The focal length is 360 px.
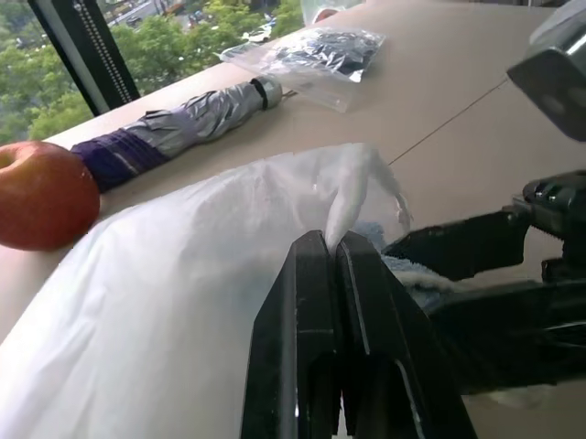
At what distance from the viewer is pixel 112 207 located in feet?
1.030

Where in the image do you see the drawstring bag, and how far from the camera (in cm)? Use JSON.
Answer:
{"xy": [164, 294], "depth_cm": 10.3}

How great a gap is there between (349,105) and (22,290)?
0.339 meters

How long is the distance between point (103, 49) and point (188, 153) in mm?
738

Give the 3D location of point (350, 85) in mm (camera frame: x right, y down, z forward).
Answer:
(66, -155, 414)

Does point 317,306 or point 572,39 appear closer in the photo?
point 317,306

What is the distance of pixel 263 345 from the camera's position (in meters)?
0.063

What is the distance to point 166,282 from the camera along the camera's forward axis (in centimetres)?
10.6

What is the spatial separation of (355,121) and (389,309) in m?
0.321

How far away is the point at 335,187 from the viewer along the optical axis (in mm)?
110

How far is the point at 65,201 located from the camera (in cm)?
27.0

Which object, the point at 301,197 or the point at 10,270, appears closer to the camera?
the point at 301,197

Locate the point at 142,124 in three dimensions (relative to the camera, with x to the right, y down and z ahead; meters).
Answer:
(-0.136, -0.086, 0.325)

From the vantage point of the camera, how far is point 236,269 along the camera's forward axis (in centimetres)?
10.8

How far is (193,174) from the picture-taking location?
338 millimetres

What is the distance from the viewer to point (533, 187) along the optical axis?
0.135 meters

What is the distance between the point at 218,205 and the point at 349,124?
267 millimetres

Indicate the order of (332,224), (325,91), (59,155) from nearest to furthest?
(332,224)
(59,155)
(325,91)
